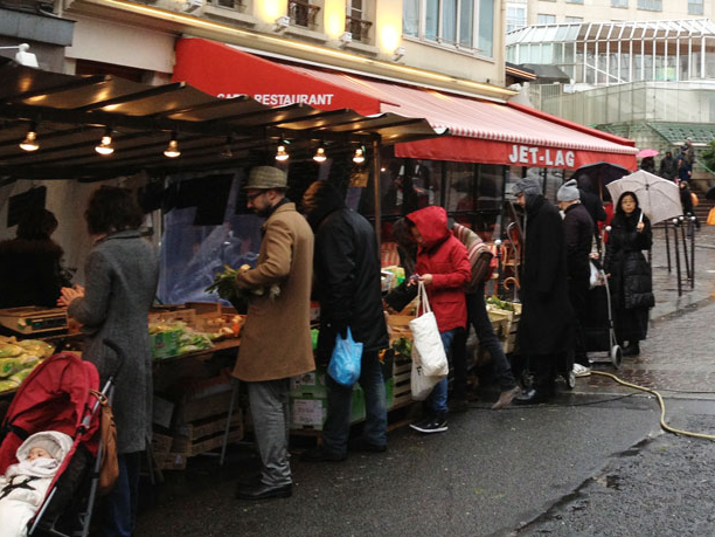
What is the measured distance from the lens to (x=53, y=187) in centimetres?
878

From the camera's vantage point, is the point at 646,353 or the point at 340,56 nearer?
the point at 646,353

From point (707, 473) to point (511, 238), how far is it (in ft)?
24.9

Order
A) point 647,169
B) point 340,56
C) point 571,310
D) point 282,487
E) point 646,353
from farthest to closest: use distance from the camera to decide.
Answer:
point 647,169 → point 340,56 → point 646,353 → point 571,310 → point 282,487

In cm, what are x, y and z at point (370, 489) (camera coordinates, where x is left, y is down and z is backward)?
(-9, 144, -601)

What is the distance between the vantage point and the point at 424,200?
1386 centimetres

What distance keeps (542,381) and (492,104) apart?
8.68 metres

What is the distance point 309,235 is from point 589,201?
727cm

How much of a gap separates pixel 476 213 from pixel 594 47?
4034 cm

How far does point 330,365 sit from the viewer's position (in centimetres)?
640

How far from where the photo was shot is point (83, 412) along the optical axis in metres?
4.36

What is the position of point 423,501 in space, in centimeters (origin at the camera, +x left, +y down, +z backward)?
(-41, 146, -578)

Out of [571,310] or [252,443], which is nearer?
[252,443]

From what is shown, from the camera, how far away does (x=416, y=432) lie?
24.5 feet

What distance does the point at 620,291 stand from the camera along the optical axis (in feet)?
33.6

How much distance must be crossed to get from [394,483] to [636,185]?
908 cm

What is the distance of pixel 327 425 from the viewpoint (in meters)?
6.66

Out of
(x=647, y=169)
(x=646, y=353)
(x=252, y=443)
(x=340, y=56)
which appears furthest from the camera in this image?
(x=647, y=169)

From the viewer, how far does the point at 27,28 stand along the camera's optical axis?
28.9 feet

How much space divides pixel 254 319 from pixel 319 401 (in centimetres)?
123

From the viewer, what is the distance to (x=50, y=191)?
8761mm

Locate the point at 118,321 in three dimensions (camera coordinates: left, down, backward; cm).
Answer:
(126, 28, -489)

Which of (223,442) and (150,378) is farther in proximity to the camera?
(223,442)
